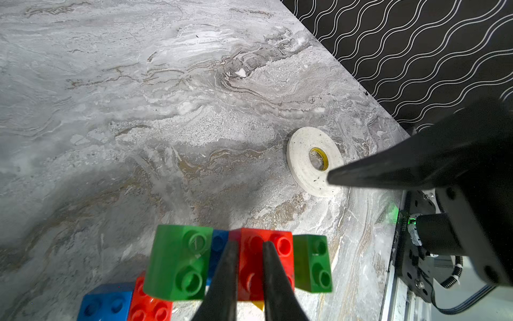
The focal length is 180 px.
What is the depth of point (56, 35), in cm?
22.9
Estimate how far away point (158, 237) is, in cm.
10.0
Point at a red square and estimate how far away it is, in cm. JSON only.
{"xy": [250, 237], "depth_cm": 9.4}
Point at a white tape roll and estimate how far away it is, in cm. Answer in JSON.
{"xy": [309, 138], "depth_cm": 32.4}
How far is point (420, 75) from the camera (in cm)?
44.5
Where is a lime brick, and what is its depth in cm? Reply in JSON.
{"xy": [175, 281], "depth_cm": 8.3}
